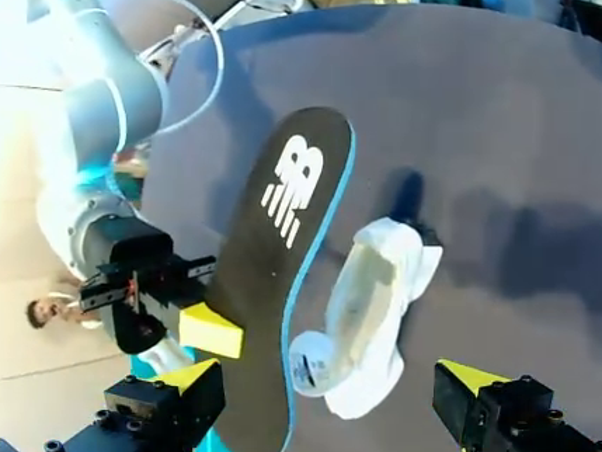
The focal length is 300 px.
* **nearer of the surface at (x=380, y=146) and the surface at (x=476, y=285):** surface at (x=476, y=285)
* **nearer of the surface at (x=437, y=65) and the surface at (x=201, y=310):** surface at (x=201, y=310)
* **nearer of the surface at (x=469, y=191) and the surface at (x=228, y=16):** surface at (x=469, y=191)
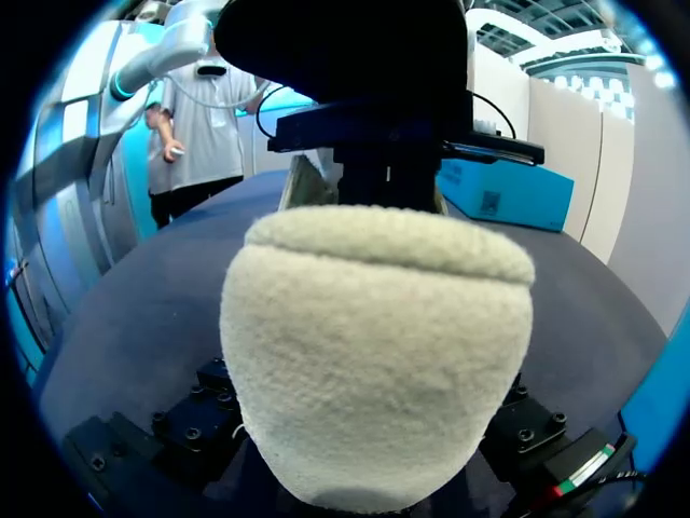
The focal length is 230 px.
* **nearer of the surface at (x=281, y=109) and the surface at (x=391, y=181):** surface at (x=391, y=181)
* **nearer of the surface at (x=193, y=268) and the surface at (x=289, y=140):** surface at (x=289, y=140)
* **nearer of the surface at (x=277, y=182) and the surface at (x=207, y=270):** surface at (x=207, y=270)
